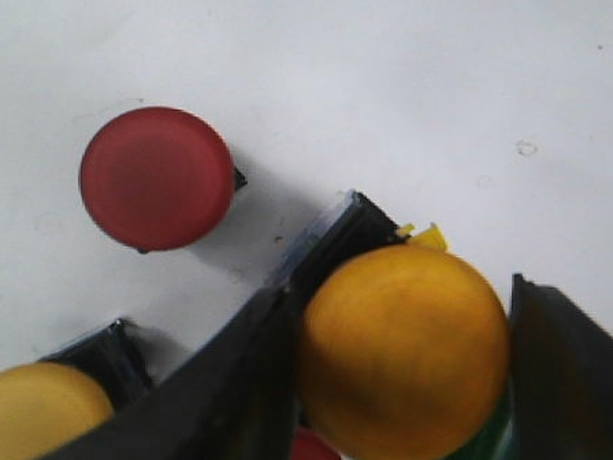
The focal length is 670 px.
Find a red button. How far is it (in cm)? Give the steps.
Pixel: (156, 174)
Edge pixels: (156, 107), (156, 249)
Span in pixels = 249 - 107 = 142 px
Real span ≈ 3.7 cm
Distance = focal length × real span / span in pixels = 670 × 3.7 / 142 = 17.5 cm
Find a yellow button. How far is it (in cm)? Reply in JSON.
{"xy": [34, 407], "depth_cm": 16.7}
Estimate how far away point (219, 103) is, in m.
0.251
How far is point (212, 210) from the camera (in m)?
0.179
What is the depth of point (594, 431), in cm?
8.4
